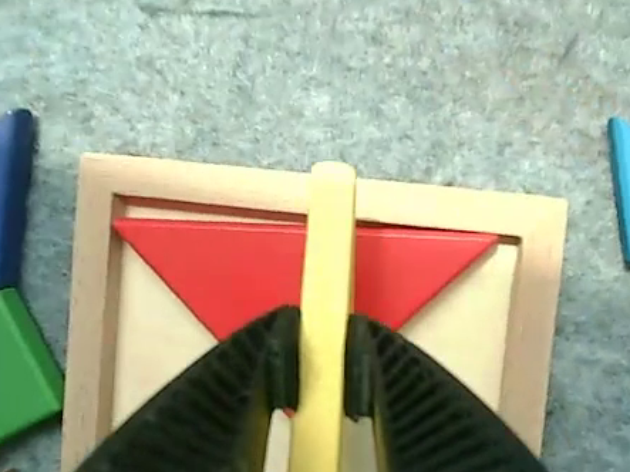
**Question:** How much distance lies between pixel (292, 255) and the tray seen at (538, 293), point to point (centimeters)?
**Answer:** The distance is about 6.0 centimeters.

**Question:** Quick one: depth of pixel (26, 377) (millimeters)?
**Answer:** About 175 millimeters.

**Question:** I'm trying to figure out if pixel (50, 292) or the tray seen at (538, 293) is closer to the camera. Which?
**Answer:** The closer one is the tray seen at (538, 293).

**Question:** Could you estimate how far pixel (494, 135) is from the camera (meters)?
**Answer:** 0.156 meters.

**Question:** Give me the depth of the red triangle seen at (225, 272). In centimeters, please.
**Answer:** Estimated at 16.3 centimeters.

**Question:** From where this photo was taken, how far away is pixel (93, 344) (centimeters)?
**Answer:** Looks like 17.2 centimeters.

